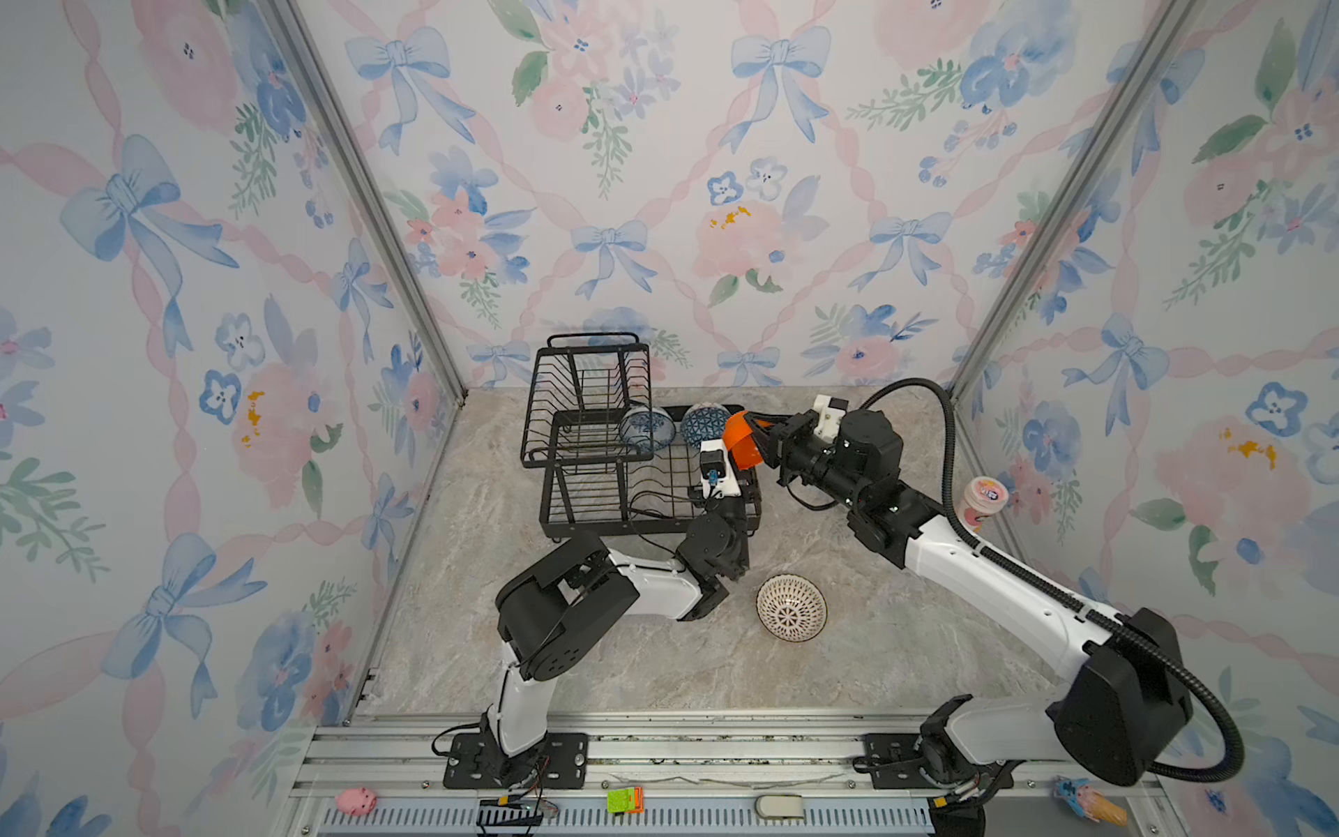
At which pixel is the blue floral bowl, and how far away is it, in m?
(646, 429), 1.114 m
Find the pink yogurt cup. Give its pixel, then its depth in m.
(985, 495), 0.919 m
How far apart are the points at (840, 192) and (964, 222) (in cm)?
23.9
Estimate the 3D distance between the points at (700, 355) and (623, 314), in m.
0.199
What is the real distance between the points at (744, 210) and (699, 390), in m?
0.420
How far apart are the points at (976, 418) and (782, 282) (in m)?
0.564
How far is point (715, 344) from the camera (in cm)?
116.5
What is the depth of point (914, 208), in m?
0.927
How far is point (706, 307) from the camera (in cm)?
109.0
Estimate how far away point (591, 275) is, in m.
1.030
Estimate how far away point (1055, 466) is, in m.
0.948
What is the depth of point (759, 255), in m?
1.004
